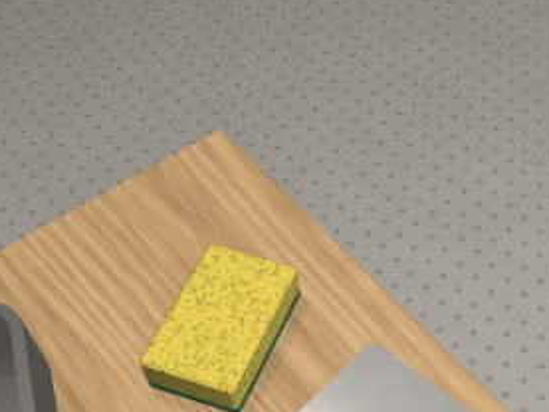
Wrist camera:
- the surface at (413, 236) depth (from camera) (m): 1.64
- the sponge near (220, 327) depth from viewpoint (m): 0.56
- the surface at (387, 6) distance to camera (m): 2.06
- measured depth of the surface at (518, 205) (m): 1.66
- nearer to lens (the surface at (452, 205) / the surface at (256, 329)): surface at (256, 329)
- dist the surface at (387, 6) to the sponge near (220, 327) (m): 1.62
